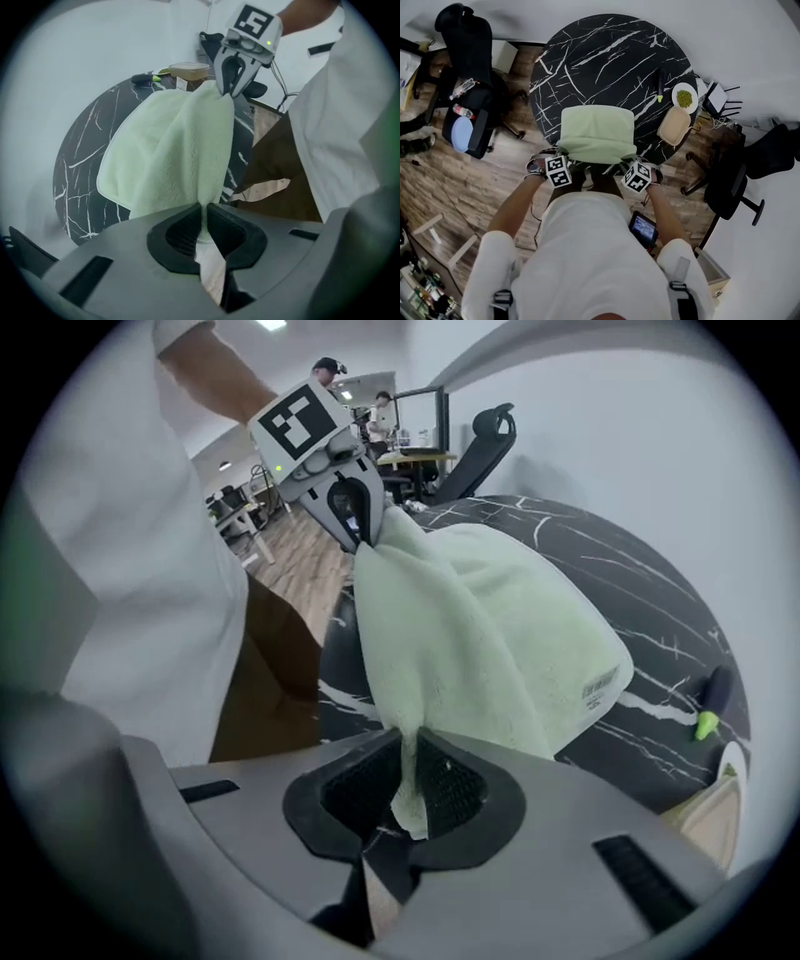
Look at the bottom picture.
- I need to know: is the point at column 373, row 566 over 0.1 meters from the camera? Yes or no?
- Yes.
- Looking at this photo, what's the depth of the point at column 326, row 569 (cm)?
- 158.5 centimeters.
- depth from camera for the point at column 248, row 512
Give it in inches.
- 104.5 inches.
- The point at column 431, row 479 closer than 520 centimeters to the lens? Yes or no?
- Yes.
